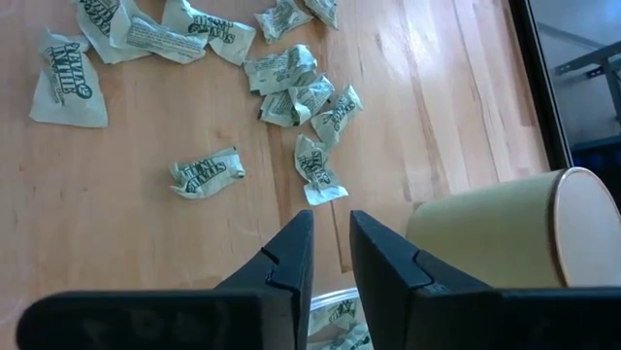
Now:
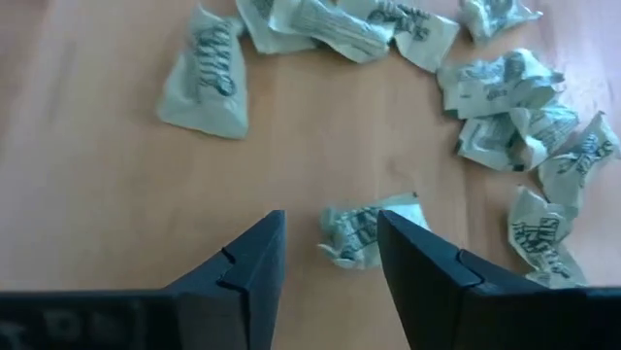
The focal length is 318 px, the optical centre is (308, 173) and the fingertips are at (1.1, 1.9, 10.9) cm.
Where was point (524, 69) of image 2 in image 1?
[299, 59]
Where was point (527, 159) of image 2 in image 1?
[298, 118]
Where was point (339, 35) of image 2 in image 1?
[165, 47]
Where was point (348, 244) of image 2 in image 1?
[190, 184]
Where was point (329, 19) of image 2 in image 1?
[155, 36]
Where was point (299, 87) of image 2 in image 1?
[142, 85]
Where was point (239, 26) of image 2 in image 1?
[85, 44]
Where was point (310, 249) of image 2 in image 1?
[163, 189]
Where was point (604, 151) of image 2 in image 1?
[350, 107]
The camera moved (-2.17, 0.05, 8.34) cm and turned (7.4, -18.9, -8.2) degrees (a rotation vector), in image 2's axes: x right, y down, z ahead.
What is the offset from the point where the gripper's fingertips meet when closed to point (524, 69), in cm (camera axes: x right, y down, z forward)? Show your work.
Same point in image 1: (299, 59)
Lens distortion: small
With the camera's turn undone = (299, 59) rotated by (-7.4, 18.9, 8.2) degrees = (419, 106)
Disparity in x = 419 - 524 = -105 px
Pixels from centre = 419 - 308 = 111 px
Depth = (focal length × move right - pixels from centre × move ahead) / disparity = (318 × (-2.17) - 111 × 8.34) / (-105) = (-690.06 - 925.74) / (-105) = -1615.8 / (-105) = 15.4 cm
Right of the camera ≈ 10.6 cm
Down from the camera ≈ -5.1 cm
From the fingertips = (right, down, depth) - fingertips = (10.6, -5.1, 15.4) - (1.1, 1.9, 10.9) = (9.5, -7.0, 4.5) cm
Between the fingers? no
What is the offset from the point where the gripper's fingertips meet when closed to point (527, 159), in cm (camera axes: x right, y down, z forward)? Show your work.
Same point in image 1: (298, 118)
Lens distortion: small
With the camera's turn undone = (298, 118) rotated by (-7.4, 18.9, 8.2) degrees = (410, 165)
Disparity in x = 410 - 527 = -117 px
Pixels from centre = 410 - 308 = 102 px
Depth = (focal length × move right - pixels from centre × move ahead) / disparity = (318 × (-2.17) - 102 × 8.34) / (-117) = (-690.06 - 850.68) / (-117) = -1540.74 / (-117) = 13.2 cm
Right of the camera = (x - centre x) × depth / focal length = (527 - 308) × 13.2 / 318 = 9.1 cm
Down from the camera = (y - centre y) × depth / focal length = (159 - 173) × 13.2 / 318 = -0.6 cm
From the fingertips = (right, down, depth) - fingertips = (9.1, -0.6, 13.2) - (1.1, 1.9, 10.9) = (8.0, -2.5, 2.3) cm
Between the fingers? no
